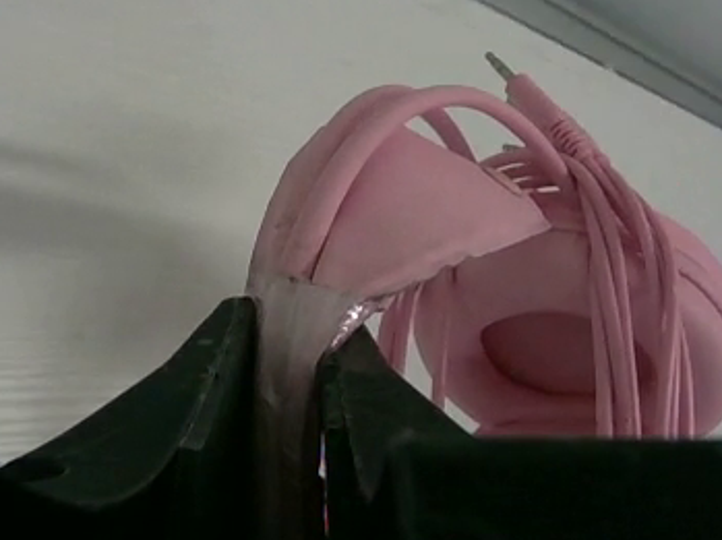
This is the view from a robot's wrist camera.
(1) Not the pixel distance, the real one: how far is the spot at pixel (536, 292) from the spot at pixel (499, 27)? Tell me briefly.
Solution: Close to 13.1 inches.
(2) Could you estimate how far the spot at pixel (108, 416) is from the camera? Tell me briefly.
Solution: Estimated at 3.5 inches.
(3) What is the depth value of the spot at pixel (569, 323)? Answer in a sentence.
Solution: I'd say 8.7 inches.
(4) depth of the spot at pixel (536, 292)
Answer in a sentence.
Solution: It's roughly 8.6 inches from the lens.
